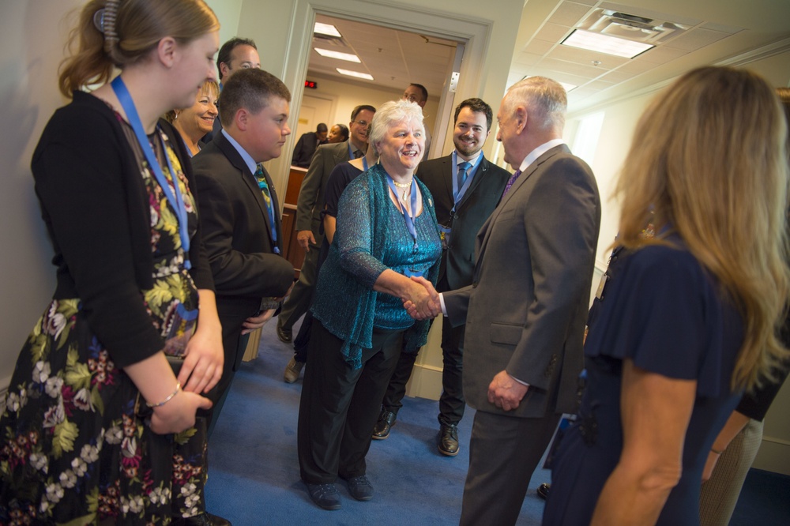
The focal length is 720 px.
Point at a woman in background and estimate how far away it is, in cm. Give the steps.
Position in the image: (367, 306)
Opposite edges: (323, 508), (411, 103)
Apparent size = sqrt((411 - 323)^2 + (508 - 103)^2) = 414 px
Real size ≈ 151.8 cm
Depth = focal length * real size / apparent size = 720 * 151.8 / 414 = 264.0 cm
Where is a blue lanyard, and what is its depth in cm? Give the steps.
Position in the image: (155, 163)
Opposite edges: (117, 77), (191, 266)
Apparent size = sqrt((191 - 117)^2 + (266 - 77)^2) = 203 px
Real size ≈ 43.6 cm
Depth = focal length * real size / apparent size = 720 * 43.6 / 203 = 154.6 cm
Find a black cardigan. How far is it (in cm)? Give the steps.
Position in the image: (103, 224)
Opposite edges: (74, 94), (136, 362)
Apparent size = sqrt((136 - 74)^2 + (362 - 94)^2) = 275 px
Real size ≈ 54.7 cm
Depth = focal length * real size / apparent size = 720 * 54.7 / 275 = 143.2 cm
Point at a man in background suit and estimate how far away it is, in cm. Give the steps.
Position in the image: (524, 304)
Opposite edges: (498, 522), (552, 83)
Apparent size = sqrt((552 - 498)^2 + (522 - 83)^2) = 442 px
Real size ≈ 125.9 cm
Depth = focal length * real size / apparent size = 720 * 125.9 / 442 = 205.1 cm
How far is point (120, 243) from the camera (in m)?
1.445
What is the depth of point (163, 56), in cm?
151.5
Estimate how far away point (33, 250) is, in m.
1.817
